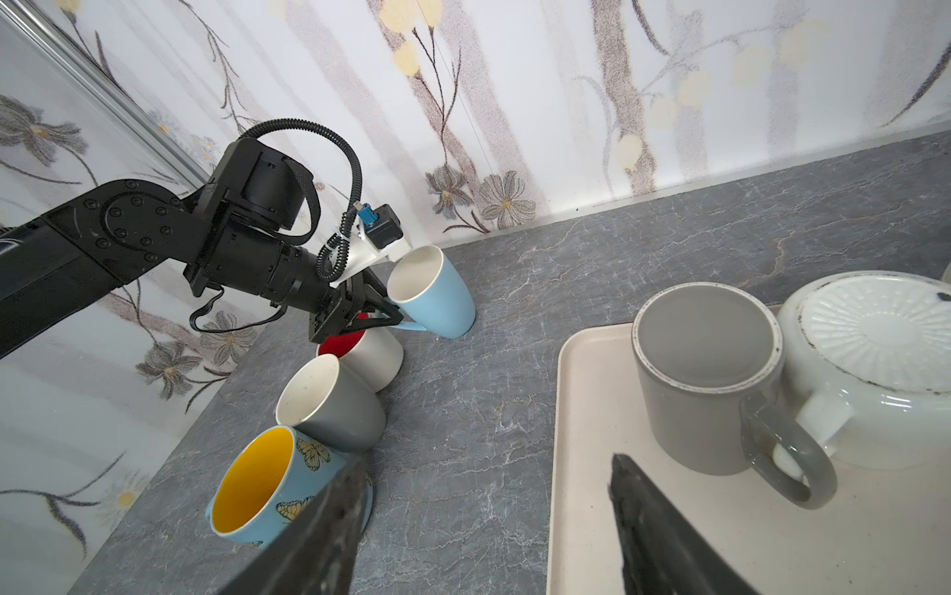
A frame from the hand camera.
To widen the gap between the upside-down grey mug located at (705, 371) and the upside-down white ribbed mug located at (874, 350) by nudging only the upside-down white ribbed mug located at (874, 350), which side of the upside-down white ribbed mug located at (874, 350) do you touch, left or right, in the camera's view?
Left.
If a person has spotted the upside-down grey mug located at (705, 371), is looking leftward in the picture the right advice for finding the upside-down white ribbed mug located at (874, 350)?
No.
